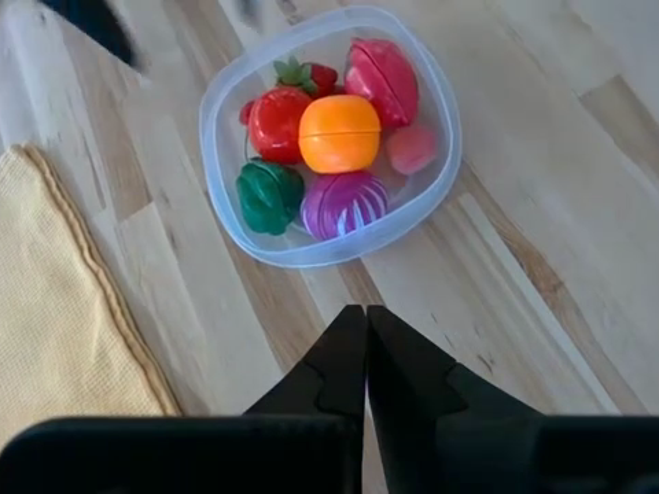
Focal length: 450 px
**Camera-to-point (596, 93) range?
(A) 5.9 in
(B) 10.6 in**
B

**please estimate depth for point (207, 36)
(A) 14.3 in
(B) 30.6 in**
A

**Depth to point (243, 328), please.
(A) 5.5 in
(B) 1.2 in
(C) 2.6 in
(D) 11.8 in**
D

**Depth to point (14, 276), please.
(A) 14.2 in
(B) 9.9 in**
A

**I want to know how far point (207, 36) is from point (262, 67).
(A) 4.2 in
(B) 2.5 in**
B

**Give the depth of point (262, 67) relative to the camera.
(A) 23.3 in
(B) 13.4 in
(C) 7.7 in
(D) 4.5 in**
B

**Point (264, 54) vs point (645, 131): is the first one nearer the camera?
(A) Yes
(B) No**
B

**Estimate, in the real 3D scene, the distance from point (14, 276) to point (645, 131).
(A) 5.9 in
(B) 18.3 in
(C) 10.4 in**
B

